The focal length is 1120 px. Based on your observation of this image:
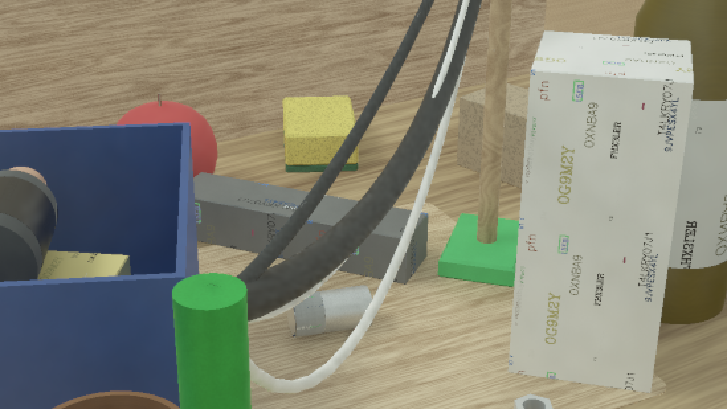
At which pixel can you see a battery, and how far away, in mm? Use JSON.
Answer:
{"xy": [330, 311], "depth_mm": 684}

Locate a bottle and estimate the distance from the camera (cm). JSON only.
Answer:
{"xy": [0, 230], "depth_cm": 54.8}

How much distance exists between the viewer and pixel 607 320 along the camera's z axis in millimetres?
631

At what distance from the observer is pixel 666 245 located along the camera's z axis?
0.60m

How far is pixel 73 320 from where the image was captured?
0.52 meters

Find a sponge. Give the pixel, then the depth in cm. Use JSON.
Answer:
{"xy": [317, 133], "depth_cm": 91.2}

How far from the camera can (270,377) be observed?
0.34 m

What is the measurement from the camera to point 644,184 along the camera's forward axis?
59.3 centimetres

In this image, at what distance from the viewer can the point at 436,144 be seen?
1.842 ft

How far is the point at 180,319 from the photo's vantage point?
0.28m

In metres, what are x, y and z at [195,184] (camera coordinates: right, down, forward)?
(-0.123, -0.015, 0.814)

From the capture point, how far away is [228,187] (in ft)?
2.66

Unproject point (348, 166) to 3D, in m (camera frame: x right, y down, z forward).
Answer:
(-0.012, -0.032, 0.924)
